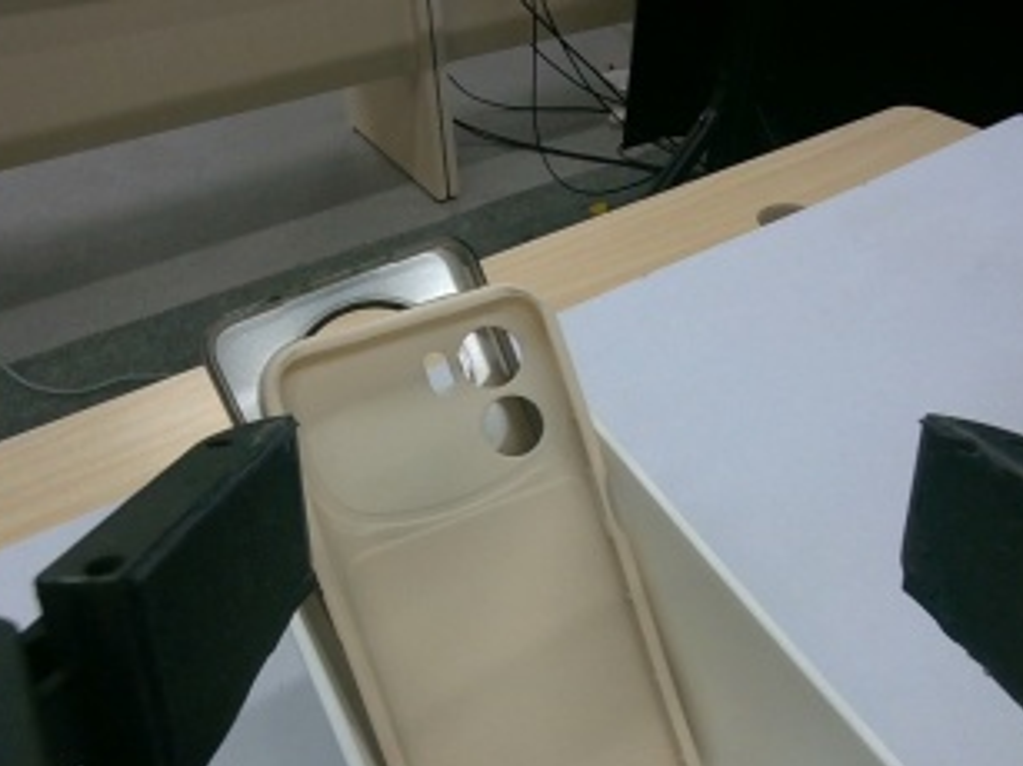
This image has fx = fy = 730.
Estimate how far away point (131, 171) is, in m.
1.977
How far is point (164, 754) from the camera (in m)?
0.064
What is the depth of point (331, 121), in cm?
218.4
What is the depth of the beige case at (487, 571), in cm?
20.0
